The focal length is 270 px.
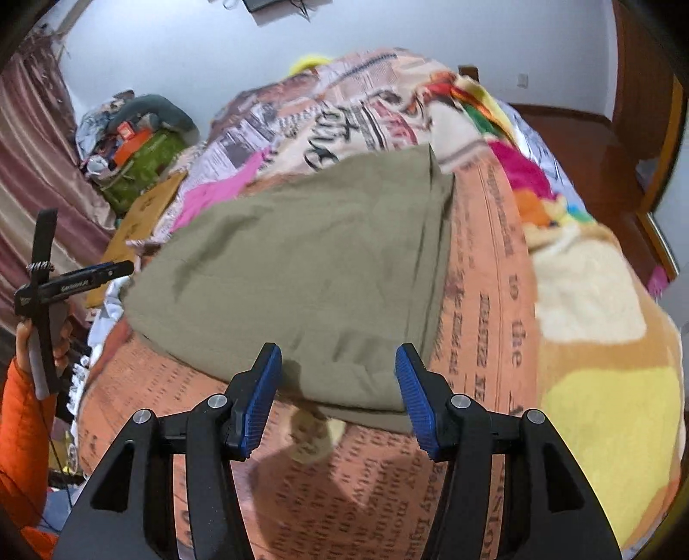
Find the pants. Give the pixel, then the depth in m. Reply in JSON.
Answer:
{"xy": [301, 276], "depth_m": 0.203}

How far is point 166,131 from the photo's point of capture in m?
1.256

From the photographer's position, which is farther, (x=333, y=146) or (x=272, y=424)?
(x=333, y=146)

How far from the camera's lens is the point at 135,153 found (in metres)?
1.059

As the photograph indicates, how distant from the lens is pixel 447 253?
0.723 ft

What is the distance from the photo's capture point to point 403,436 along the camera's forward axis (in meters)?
0.118

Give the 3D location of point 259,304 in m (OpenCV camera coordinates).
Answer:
(-0.056, 0.014, 0.187)

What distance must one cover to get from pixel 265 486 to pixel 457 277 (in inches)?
7.99

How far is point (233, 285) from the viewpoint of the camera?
20.5 centimetres

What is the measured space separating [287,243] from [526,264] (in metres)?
0.215

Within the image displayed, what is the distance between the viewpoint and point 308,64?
1064 millimetres

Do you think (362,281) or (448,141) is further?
(448,141)

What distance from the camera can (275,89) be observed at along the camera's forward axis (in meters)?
0.629

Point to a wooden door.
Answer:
(637, 112)

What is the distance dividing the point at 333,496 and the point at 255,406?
0.218 ft

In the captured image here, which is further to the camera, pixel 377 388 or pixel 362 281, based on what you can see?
pixel 362 281

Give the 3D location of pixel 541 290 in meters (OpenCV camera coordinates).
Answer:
(0.173, 0.004, 0.176)

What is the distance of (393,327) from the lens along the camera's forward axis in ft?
0.551

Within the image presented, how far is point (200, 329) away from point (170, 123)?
1759 mm
